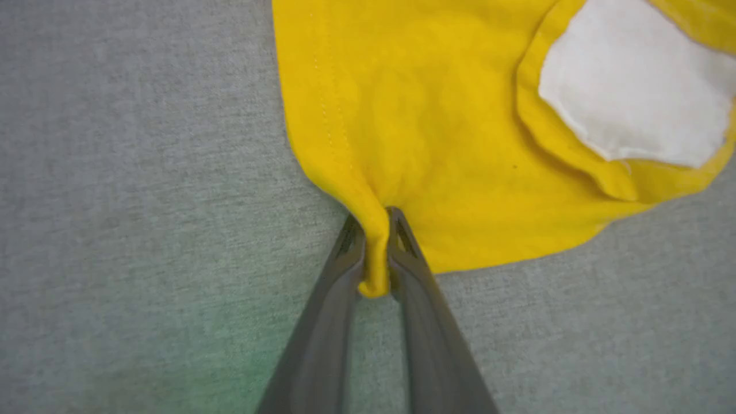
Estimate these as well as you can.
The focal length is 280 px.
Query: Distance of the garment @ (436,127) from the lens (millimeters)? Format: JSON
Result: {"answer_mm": 94}
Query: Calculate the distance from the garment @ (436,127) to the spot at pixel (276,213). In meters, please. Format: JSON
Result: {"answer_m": 0.060}
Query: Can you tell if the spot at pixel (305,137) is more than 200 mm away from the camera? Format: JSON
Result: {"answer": false}
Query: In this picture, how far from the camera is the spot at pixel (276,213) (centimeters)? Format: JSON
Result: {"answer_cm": 9.0}
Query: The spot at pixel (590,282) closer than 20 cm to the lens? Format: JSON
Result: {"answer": true}
